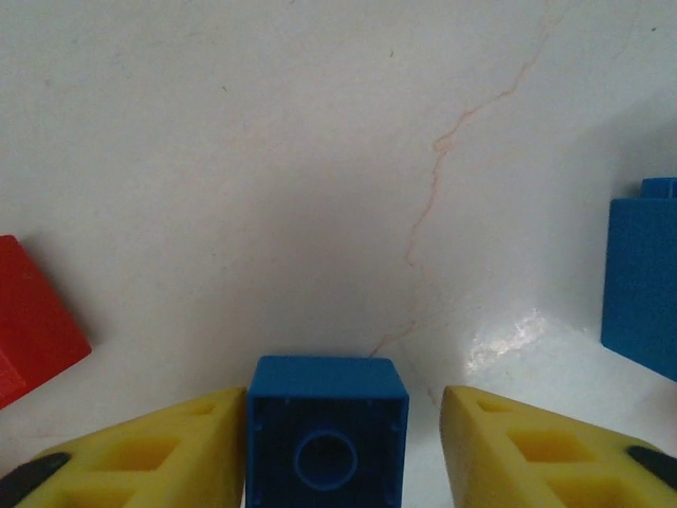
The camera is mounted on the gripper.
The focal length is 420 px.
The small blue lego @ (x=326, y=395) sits 7.9 cm from the camera.
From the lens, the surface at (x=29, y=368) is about 8.3 cm away.
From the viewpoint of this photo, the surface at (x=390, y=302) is 10.3 cm away.
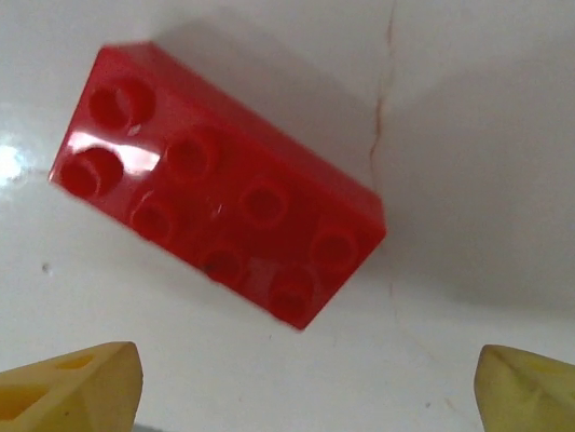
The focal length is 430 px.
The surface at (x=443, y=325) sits 11.2 cm from the camera.
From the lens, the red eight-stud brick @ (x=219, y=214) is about 8.5 cm away.
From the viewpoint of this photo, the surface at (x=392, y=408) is 12.7 cm away.
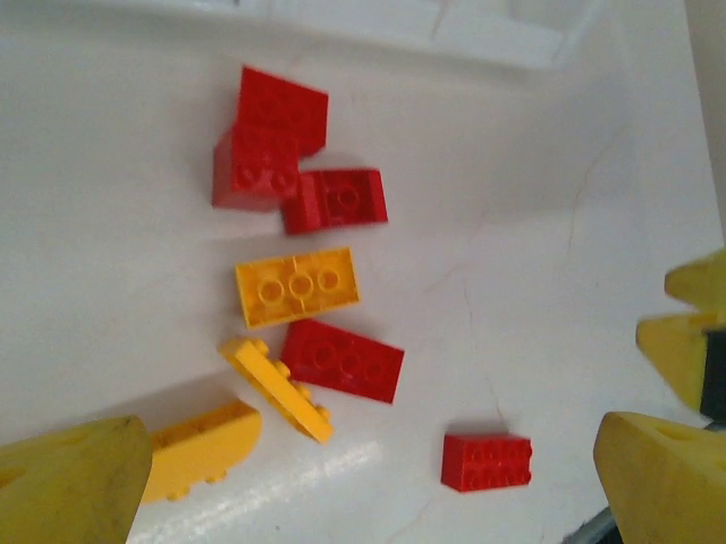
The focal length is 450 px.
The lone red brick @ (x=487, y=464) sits 28.6 cm from the camera.
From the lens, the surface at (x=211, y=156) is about 22.9 cm away.
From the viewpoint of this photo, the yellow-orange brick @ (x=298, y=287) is 22.7 cm away.
